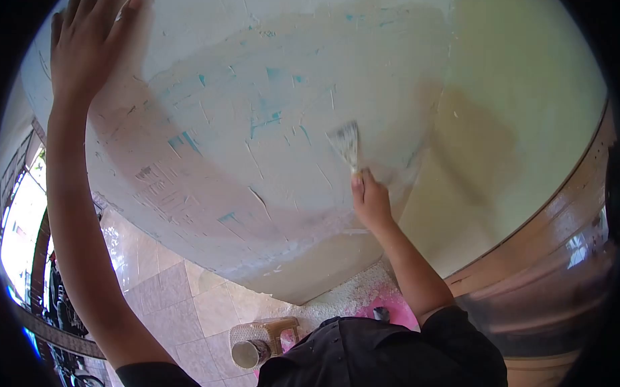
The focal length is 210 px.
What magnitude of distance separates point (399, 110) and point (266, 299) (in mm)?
1577

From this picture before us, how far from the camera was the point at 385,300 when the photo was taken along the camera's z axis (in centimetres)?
129.3

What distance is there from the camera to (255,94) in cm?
21.9

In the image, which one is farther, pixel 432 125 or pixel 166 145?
pixel 432 125

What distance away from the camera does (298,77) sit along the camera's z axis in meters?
0.23

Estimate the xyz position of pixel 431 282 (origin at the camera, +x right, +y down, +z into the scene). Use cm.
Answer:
(23.3, 17.2, 31.8)

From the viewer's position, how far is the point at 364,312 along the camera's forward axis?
4.116 feet

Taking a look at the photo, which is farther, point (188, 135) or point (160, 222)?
point (160, 222)

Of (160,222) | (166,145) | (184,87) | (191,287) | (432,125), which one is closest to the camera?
(184,87)

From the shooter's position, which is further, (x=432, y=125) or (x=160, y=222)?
(x=432, y=125)

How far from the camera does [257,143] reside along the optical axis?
0.27 meters

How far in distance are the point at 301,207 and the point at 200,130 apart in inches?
10.55

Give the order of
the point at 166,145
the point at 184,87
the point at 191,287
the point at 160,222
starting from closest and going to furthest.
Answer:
1. the point at 184,87
2. the point at 166,145
3. the point at 160,222
4. the point at 191,287

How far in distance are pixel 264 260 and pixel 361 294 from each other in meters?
1.09

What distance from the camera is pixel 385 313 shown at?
1178mm

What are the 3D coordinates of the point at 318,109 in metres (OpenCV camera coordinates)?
(0.012, -0.121, 0.279)

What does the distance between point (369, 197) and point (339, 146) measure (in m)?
0.12

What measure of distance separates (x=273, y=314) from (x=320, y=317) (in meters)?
0.37

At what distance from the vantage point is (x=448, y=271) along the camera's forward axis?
0.68 meters

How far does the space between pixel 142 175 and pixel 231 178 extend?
135 mm

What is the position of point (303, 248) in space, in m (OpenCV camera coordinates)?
(-0.018, 0.163, 0.594)

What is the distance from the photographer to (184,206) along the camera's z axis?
27.8 centimetres

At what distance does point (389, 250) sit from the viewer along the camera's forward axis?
1.201 feet
